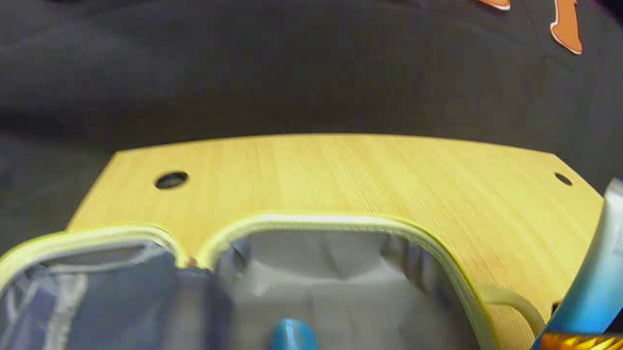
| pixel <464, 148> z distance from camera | 65 centimetres. |
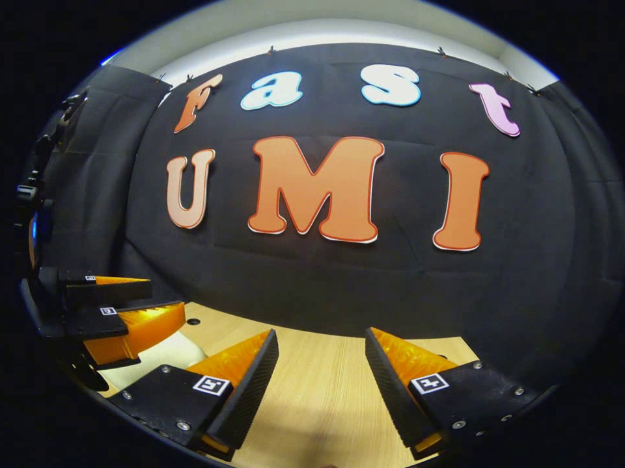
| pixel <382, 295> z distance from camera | 53 centimetres. |
